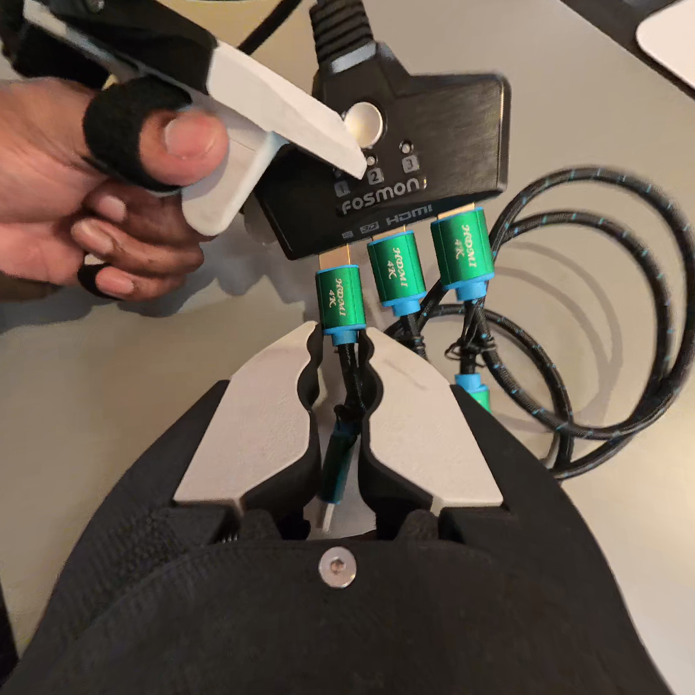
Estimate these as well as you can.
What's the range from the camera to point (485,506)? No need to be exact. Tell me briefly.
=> Around 6 cm.
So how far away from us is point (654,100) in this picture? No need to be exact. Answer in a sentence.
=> It's 26 cm away.
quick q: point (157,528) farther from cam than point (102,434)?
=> no
